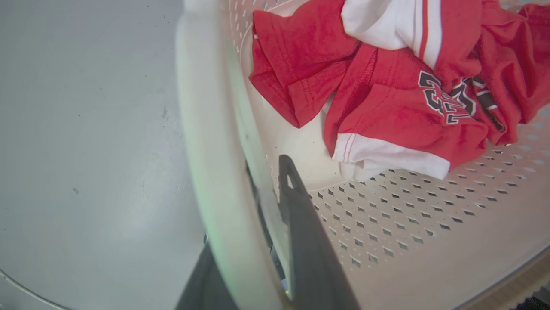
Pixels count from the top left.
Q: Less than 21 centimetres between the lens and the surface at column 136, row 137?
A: no
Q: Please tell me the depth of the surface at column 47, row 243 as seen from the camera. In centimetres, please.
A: about 42.3 centimetres
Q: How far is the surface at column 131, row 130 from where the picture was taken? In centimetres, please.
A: about 41.4 centimetres
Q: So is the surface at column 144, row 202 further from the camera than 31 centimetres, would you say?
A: yes
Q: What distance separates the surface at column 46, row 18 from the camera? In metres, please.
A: about 0.343 metres
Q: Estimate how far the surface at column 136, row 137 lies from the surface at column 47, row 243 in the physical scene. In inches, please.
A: about 12.3 inches
